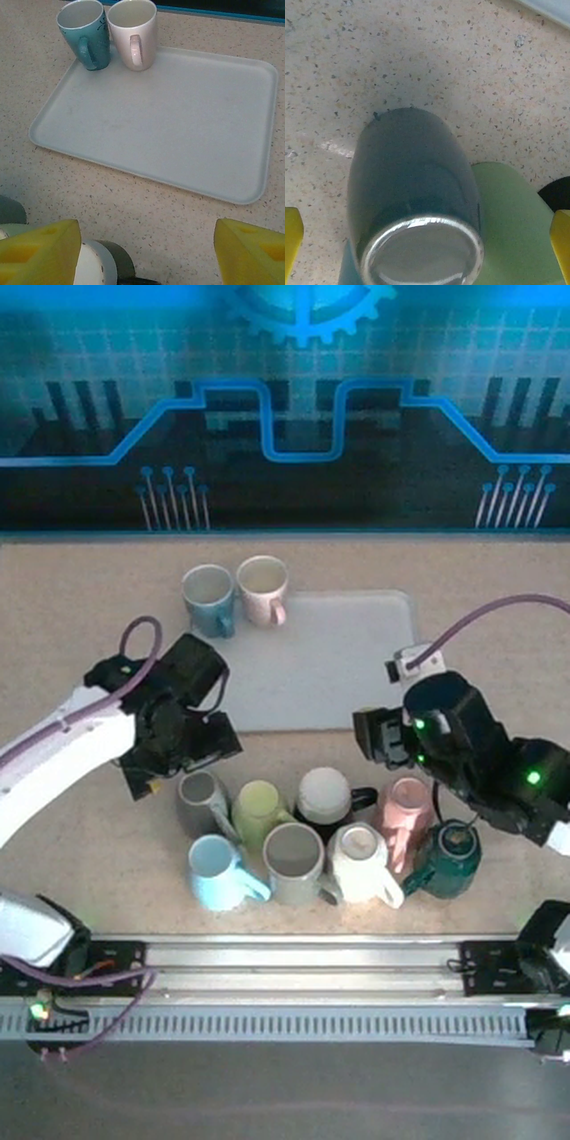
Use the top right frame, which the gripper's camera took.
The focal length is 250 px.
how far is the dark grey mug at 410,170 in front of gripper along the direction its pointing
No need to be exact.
1 inch along the approach axis.
